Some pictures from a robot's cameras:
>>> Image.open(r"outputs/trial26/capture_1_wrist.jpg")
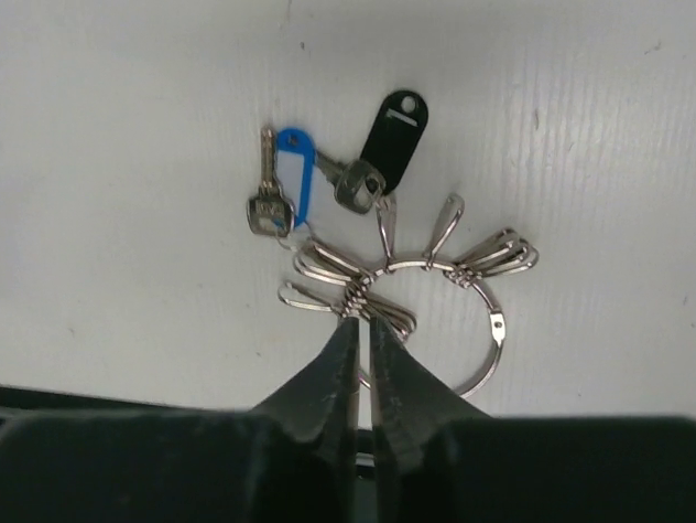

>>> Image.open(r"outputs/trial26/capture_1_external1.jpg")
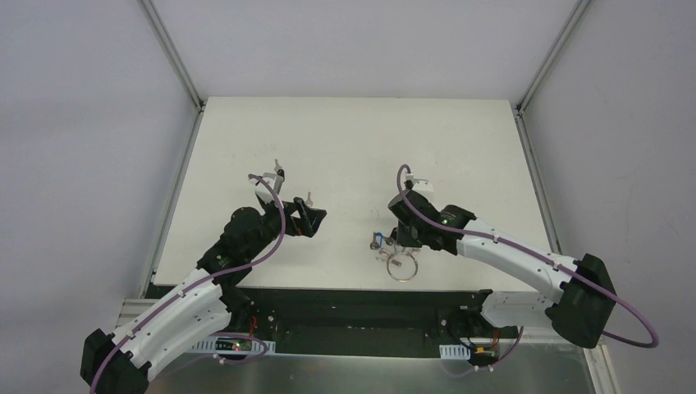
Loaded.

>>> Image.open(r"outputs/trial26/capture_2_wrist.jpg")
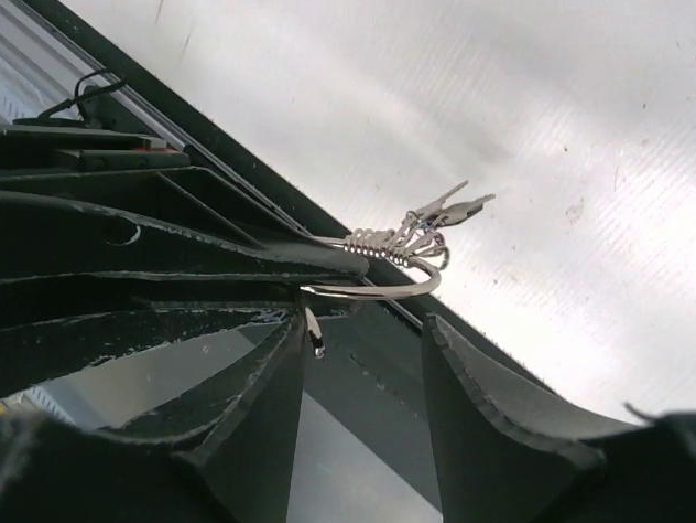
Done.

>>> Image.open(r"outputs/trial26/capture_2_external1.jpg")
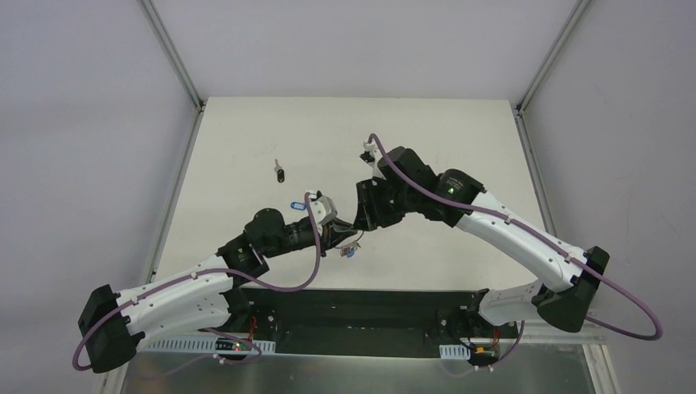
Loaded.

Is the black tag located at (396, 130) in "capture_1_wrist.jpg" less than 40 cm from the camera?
yes

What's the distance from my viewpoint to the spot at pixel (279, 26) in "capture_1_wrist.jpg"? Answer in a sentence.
I'd estimate 21.2 cm.

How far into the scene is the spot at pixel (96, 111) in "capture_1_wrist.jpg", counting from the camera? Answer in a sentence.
It's 24.2 cm away.

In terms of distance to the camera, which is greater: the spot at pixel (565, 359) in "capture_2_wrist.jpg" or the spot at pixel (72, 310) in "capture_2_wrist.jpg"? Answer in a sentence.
The spot at pixel (565, 359) in "capture_2_wrist.jpg" sits farther back.

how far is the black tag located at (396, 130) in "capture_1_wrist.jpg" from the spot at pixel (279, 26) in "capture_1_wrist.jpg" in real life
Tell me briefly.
~6.9 cm

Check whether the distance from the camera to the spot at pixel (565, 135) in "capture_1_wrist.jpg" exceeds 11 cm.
yes

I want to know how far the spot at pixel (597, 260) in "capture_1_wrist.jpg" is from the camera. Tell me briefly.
Close to 21.4 cm.

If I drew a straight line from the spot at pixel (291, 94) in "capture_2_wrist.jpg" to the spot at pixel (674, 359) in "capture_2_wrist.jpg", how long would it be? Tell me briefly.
Around 34.7 cm.

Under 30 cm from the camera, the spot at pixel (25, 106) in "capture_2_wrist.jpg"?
no

